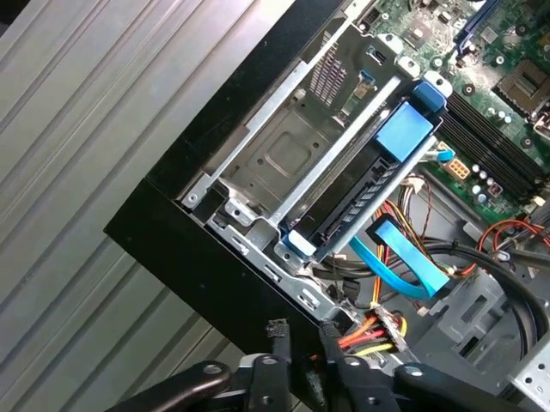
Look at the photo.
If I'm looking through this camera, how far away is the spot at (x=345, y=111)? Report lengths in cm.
29.9 cm.

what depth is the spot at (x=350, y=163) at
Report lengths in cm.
18.8 cm.

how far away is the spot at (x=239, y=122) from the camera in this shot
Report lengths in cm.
16.7 cm.

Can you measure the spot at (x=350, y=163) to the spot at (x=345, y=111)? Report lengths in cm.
12.9 cm.

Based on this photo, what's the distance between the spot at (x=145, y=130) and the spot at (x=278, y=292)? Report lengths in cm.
24.1 cm.

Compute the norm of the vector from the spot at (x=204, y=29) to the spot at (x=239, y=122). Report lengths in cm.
22.3 cm.

